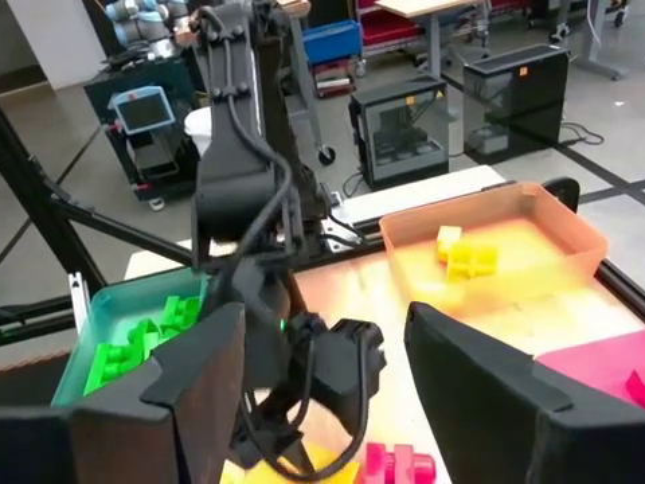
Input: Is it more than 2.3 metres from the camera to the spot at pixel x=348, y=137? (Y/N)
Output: Y
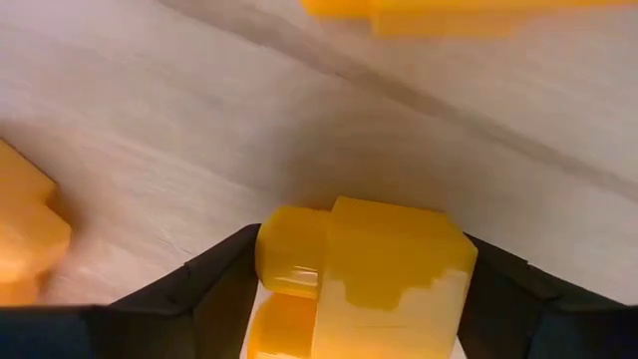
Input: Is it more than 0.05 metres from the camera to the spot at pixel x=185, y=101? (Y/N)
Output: Y
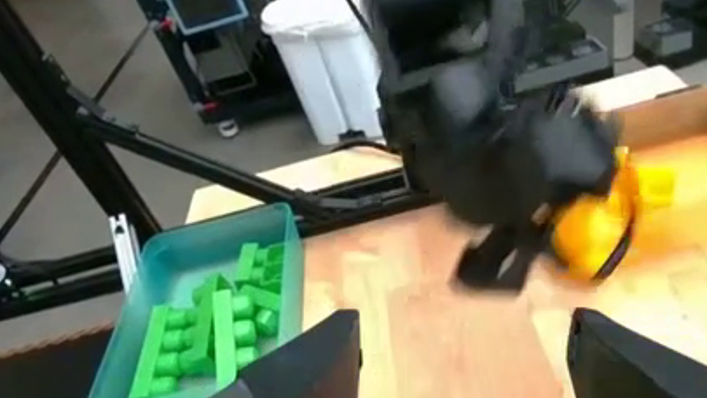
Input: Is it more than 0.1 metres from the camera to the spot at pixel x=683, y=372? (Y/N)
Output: N
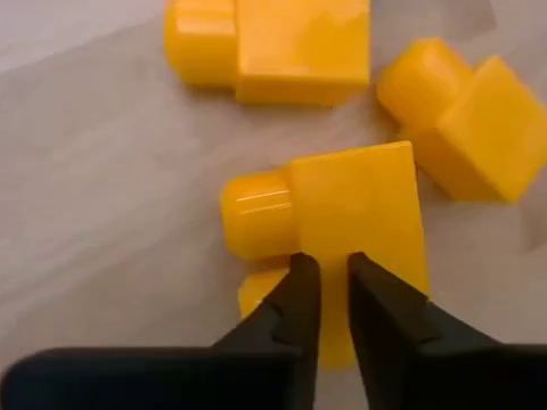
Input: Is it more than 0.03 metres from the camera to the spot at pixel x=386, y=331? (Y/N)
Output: Y
